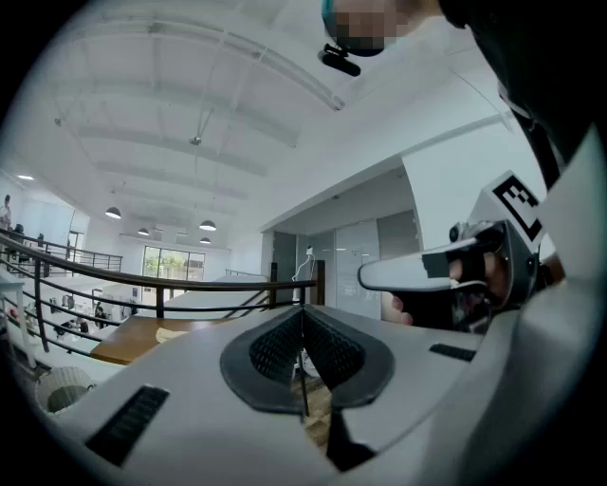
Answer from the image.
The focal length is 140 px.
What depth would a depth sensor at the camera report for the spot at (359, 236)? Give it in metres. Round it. About 3.5 m
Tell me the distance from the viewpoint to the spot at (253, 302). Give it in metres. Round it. About 2.7 m
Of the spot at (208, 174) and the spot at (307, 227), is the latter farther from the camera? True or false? True
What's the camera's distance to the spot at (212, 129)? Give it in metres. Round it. About 2.2 m
